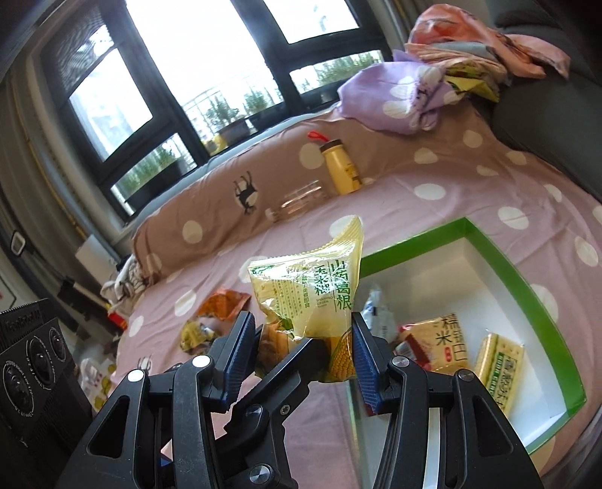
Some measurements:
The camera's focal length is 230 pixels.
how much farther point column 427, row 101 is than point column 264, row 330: 294 millimeters.
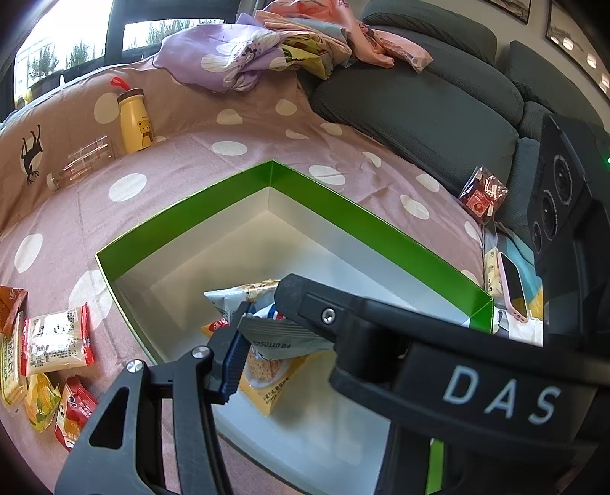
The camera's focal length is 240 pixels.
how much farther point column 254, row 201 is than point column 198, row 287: 59 millimeters.
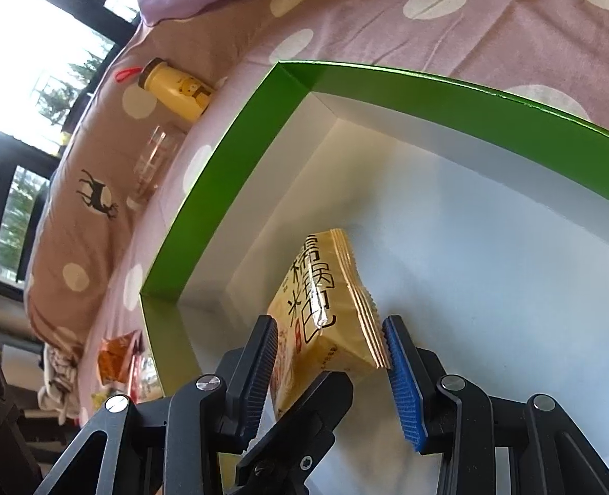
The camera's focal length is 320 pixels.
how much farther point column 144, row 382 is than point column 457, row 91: 191 millimeters.
